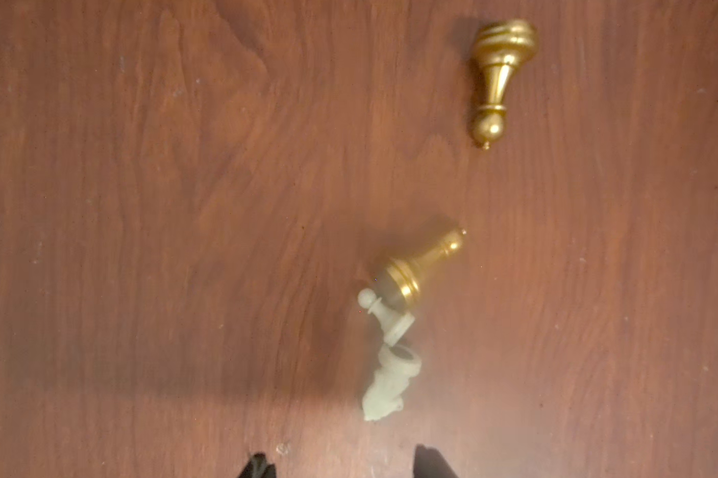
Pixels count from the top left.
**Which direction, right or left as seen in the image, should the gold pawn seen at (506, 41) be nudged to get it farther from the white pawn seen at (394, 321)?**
Right.

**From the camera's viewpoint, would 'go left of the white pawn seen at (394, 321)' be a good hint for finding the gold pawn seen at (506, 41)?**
No.

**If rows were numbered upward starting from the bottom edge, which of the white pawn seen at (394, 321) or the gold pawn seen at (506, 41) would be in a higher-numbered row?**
The gold pawn.

